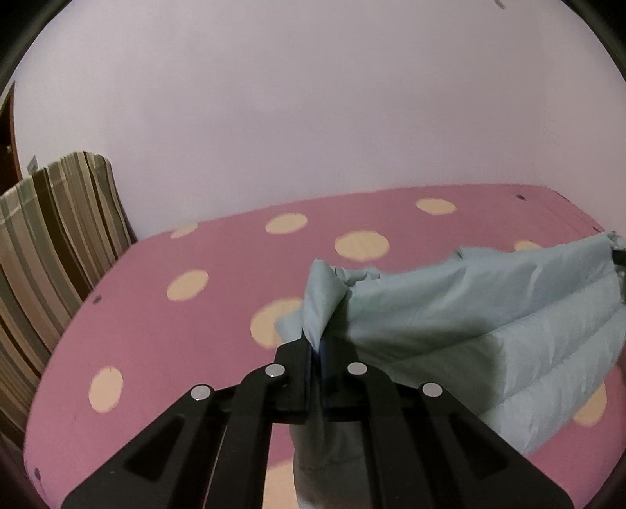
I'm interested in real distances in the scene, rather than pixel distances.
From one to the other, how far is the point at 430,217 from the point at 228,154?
1.993ft

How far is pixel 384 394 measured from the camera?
0.062 m

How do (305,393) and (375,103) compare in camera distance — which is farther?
(375,103)

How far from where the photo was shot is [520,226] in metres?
0.456

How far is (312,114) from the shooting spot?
59.6 cm

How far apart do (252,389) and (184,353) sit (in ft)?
1.133

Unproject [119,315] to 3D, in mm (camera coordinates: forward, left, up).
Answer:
(426, 471, -123)

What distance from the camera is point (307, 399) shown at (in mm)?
67

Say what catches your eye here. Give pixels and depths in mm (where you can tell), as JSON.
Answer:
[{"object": "striped cushion", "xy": [55, 227]}, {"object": "bed", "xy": [188, 321], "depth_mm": 389}, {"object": "plain lilac wall", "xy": [313, 118], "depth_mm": 602}]

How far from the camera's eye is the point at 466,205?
572 mm

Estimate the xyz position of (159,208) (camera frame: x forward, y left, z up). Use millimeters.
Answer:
(747, 582, 206)

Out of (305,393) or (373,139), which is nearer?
(305,393)

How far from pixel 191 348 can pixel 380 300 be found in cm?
33.6

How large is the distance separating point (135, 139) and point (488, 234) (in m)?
1.111

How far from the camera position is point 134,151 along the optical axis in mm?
611

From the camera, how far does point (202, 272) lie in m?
0.508

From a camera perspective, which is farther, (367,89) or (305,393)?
(367,89)

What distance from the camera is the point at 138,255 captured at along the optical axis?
0.665 m
